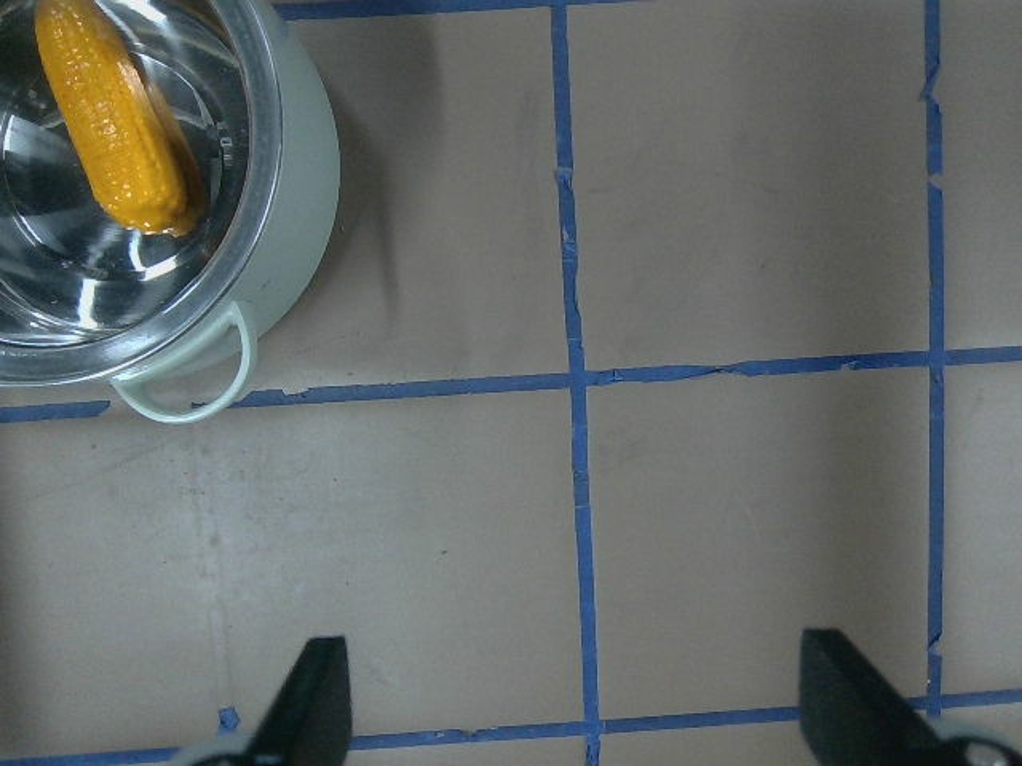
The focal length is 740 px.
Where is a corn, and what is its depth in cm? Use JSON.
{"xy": [120, 120], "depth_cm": 37.3}
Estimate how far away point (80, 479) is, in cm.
47.6
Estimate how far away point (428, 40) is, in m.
0.453
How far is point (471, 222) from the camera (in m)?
0.465
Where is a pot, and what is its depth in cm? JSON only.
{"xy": [297, 208], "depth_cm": 36.2}
